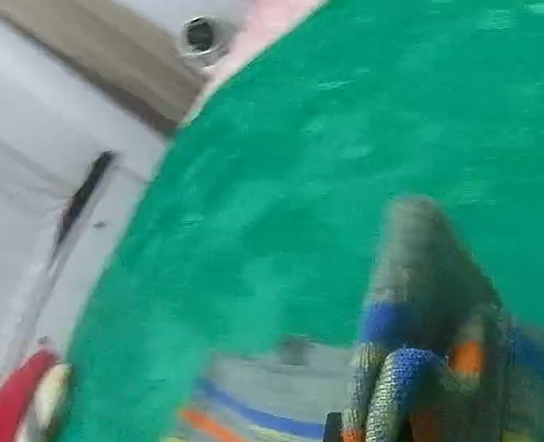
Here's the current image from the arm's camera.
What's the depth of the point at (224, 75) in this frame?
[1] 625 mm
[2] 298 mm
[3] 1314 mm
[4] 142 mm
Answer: [3]
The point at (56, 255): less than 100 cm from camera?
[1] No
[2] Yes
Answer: [1]
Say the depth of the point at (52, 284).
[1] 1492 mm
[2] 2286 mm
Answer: [2]
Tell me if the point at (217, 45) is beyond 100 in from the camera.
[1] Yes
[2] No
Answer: [2]
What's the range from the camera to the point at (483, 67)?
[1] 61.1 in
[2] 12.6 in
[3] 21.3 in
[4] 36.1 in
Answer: [2]
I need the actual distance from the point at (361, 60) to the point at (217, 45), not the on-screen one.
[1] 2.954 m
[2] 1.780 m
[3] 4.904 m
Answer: [2]
